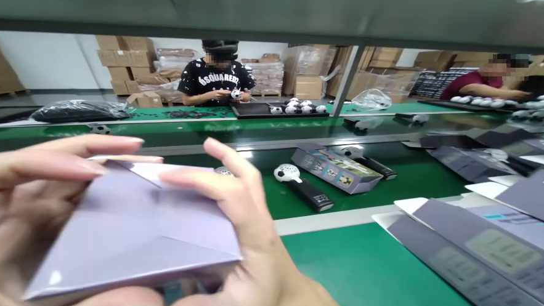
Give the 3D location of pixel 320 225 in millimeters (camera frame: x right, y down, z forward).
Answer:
(93, 189, 390)

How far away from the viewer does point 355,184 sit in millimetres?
467

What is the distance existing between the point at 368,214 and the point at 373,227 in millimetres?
35

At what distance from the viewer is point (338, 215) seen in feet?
1.367

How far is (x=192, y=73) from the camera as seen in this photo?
1173 mm

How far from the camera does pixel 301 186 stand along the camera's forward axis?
0.447m

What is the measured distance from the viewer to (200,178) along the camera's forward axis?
0.294 ft

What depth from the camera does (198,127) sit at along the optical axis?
1.404m

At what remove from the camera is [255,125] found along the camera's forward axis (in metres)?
1.216

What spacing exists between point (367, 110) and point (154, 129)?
146.0 centimetres

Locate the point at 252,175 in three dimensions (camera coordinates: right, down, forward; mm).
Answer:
(-13, 20, 129)

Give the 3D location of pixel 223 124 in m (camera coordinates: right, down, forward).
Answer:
(-0.347, -0.269, 1.330)

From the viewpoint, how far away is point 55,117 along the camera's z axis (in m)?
0.779

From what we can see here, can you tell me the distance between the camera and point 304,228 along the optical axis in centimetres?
38.2

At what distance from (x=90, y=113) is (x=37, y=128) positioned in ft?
0.821

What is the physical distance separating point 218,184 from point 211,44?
1177mm
